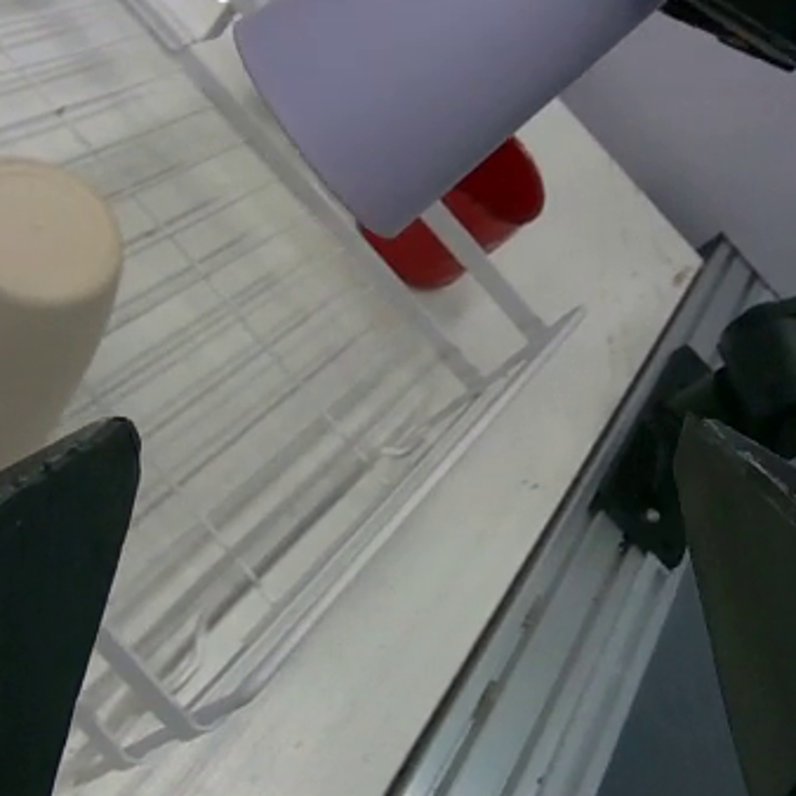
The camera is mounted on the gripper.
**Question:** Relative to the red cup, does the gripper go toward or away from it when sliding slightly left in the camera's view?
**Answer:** away from

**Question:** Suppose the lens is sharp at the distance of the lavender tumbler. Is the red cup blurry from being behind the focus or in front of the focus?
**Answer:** behind the focus

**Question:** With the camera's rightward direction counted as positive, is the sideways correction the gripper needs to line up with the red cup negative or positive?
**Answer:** positive

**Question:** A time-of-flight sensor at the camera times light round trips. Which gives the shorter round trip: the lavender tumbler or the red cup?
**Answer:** the lavender tumbler

